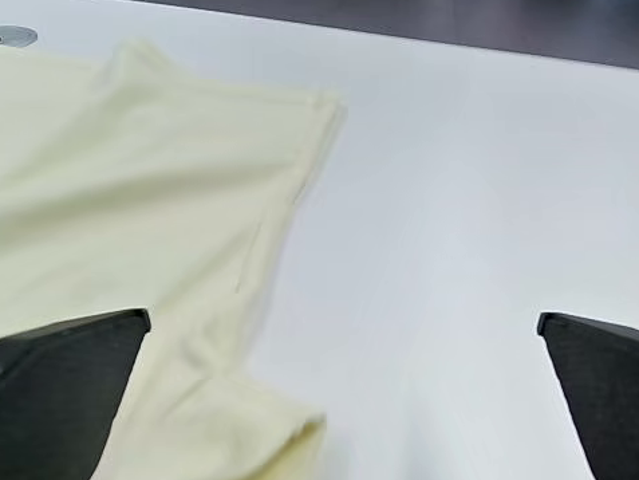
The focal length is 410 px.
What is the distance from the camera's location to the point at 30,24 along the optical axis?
40.0cm

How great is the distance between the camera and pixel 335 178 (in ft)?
0.788

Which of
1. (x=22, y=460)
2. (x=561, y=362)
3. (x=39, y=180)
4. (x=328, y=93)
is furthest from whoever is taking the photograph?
(x=328, y=93)

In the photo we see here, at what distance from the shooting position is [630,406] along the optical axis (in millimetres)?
63

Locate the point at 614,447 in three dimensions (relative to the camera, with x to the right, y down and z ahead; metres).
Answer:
(0.053, 0.037, 0.066)

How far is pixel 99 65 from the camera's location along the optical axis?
33.4 centimetres

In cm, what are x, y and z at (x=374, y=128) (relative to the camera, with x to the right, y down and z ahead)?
(3.8, -7.4, 28.5)

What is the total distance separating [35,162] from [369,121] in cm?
19.9

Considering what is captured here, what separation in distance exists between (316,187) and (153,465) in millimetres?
163

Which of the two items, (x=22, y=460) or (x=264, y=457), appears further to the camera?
(x=264, y=457)

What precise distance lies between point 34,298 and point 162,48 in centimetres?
26.4

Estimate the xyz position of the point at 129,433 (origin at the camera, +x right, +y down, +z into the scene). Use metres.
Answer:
(-0.054, 0.055, 0.113)

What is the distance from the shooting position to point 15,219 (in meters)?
0.202

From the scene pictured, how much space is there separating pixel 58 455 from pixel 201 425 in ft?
0.163

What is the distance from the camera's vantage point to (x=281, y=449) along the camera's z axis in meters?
0.109

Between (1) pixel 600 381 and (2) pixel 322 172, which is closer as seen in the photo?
(1) pixel 600 381

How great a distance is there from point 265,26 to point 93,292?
0.339 metres

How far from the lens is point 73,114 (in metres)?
0.278

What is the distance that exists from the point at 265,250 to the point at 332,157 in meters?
0.090

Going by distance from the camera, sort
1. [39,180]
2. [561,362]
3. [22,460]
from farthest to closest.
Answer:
[39,180] → [561,362] → [22,460]

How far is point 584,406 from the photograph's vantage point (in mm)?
76

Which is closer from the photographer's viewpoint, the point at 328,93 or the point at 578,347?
the point at 578,347

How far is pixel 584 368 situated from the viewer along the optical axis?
0.253ft
